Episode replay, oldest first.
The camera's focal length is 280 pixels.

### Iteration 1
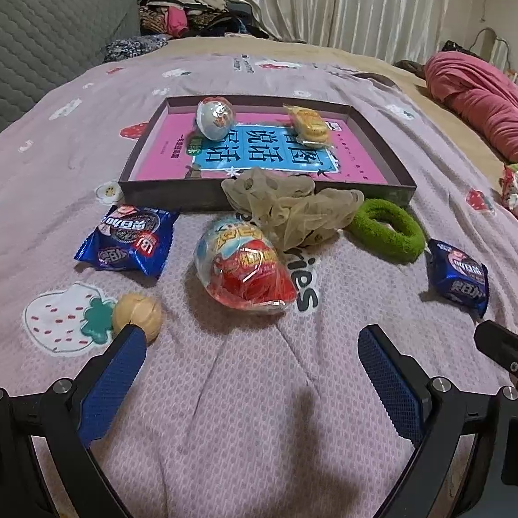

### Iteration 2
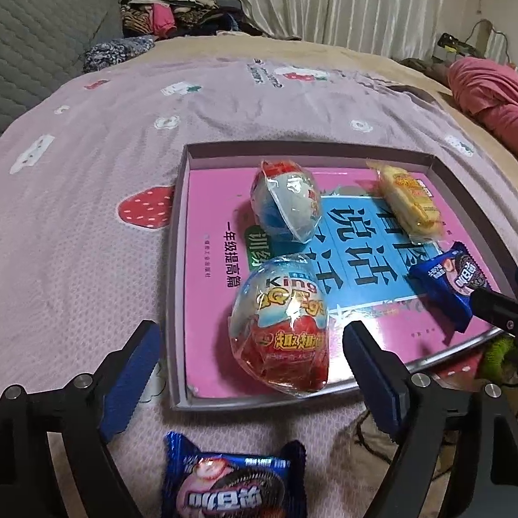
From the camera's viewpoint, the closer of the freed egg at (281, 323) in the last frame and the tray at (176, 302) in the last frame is the freed egg.
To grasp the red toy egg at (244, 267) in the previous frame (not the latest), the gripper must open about 4.8 centimetres.
